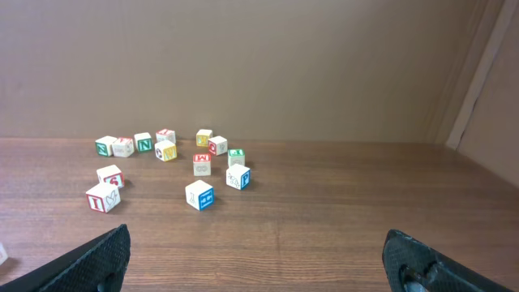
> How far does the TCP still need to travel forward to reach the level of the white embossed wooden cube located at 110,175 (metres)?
0.289 metres
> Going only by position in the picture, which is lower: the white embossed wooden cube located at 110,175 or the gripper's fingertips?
the gripper's fingertips
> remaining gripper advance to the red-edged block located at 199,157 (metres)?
0.358 metres
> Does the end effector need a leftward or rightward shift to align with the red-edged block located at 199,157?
left
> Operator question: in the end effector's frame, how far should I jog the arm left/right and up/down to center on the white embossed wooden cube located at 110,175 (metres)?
0.237 metres left, then 0.148 metres down
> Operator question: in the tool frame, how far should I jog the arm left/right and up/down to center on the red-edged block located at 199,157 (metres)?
0.109 metres left, then 0.150 metres down
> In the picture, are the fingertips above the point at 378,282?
yes
